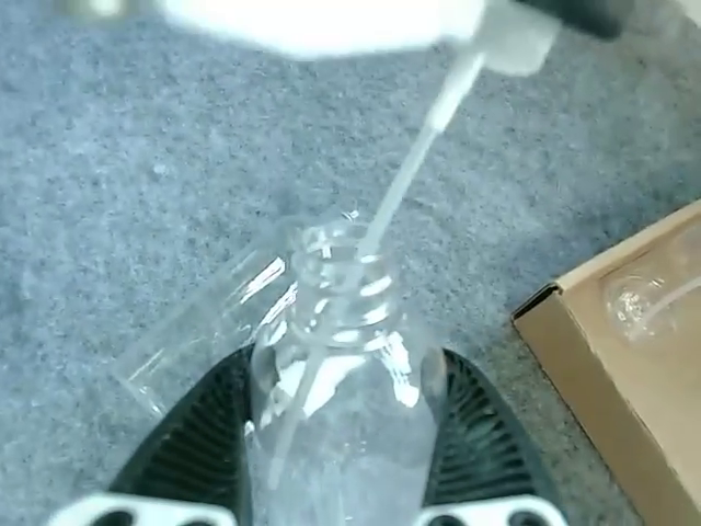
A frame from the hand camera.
Operator: From where this photo was taken, how far away is the point at (199, 79)?
Robot: 26.3cm
Operator: From where this photo was taken, how far away is the point at (650, 330)?
Robot: 24.2cm
Operator: From where this photo was taken, how far away is the point at (641, 116)?
Robot: 30.9cm
